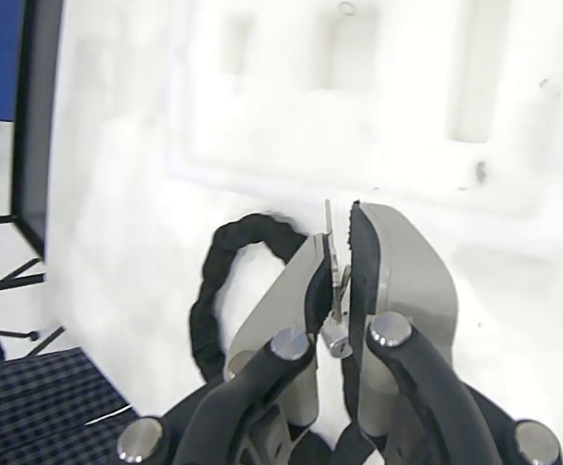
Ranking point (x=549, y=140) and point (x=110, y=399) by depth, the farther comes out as point (x=110, y=399).
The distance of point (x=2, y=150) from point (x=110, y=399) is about 79 inches.
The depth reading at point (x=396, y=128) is 9 inches.
